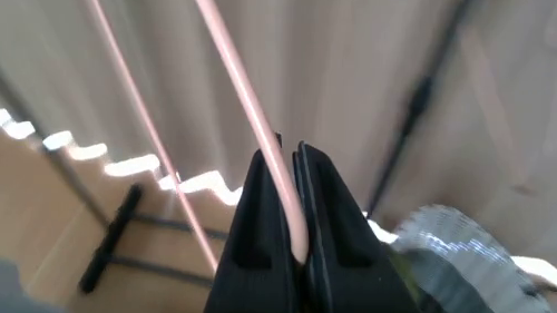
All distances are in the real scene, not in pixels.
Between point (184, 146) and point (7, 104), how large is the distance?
587 mm

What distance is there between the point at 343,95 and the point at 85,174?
0.931 metres

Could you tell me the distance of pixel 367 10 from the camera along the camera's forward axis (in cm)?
68.5

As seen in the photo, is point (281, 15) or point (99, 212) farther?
point (99, 212)

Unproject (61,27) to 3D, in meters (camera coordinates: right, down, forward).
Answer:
(-0.484, -0.289, 0.790)

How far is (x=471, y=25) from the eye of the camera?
692 mm

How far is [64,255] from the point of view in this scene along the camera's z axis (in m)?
1.070

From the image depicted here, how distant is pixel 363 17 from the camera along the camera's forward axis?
0.698m

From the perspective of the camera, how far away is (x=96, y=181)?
1216mm

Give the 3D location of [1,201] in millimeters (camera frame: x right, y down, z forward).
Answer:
(-940, 151, 1168)

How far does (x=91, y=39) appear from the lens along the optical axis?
2.708ft

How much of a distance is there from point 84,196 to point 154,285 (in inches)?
16.09

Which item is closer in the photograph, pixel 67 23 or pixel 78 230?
pixel 67 23

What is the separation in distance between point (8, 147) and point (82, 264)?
594 mm

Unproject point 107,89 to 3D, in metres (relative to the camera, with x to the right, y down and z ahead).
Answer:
(-0.459, -0.180, 0.954)

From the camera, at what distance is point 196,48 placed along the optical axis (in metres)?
0.816

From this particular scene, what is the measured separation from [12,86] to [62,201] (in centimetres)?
39.8

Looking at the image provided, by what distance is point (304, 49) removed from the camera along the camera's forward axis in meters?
0.770

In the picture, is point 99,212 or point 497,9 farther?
point 99,212

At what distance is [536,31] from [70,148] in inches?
52.53

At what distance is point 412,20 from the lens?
2.270 feet
